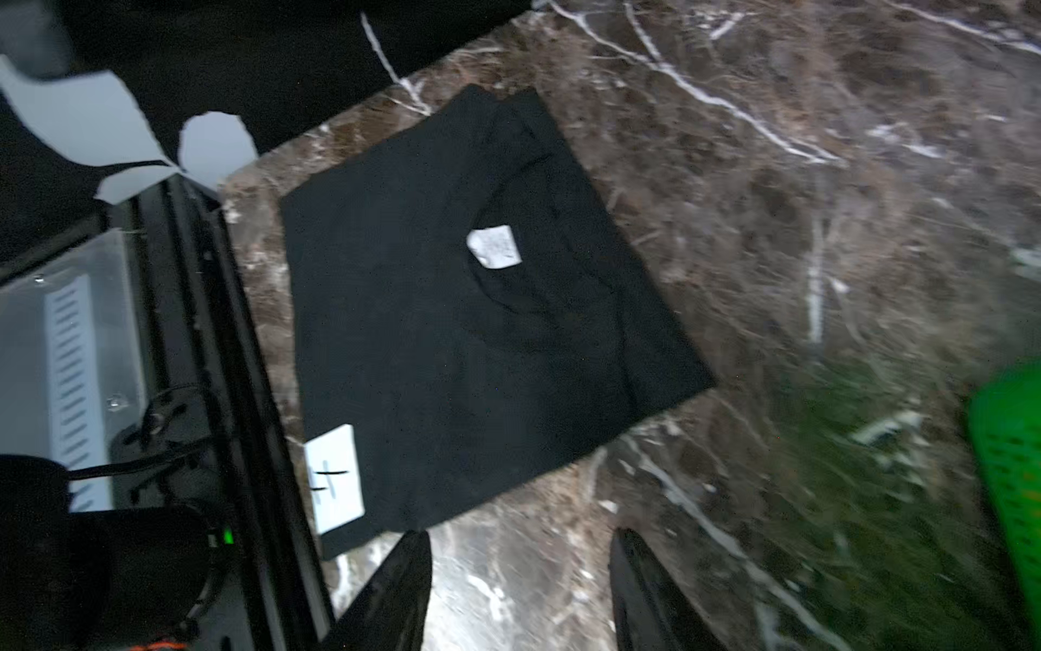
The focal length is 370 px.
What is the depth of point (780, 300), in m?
0.233
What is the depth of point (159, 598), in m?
0.190
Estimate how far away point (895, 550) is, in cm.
18.5
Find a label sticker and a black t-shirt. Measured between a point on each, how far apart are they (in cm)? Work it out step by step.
Label sticker: at (331, 457), depth ≈ 22.7 cm
Black t-shirt: at (486, 371), depth ≈ 21.9 cm
Difference across the image ≈ 10.9 cm
Depth difference = 22.7 − 21.9 = 0.8 cm
Straight-line distance = √(difference across the image² + depth difference²) = √(10.9² + 0.8²) = 10.9 cm
